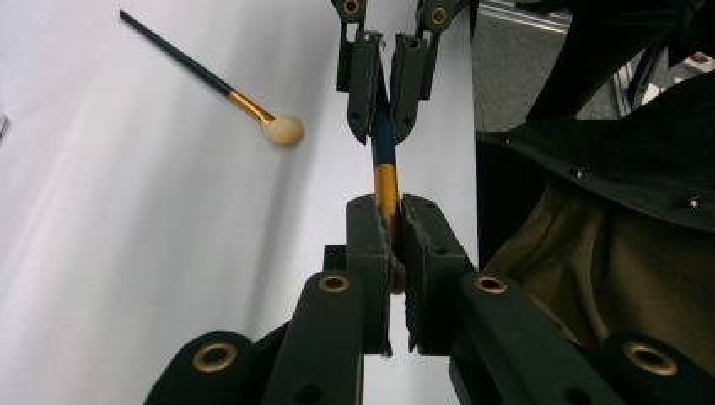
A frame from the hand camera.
- depth diff the spot at <294, 43> - the spot at <154, 341>: 8 cm
- camera range to the dark blue handle @ <383, 147>: 12 cm
- the spot at <370, 348> or the spot at <282, 199> farther away: the spot at <282, 199>
- camera depth of the spot at <440, 319>: 8 cm
- real distance the spot at <48, 186> to the dark blue handle @ <383, 147>: 21 cm
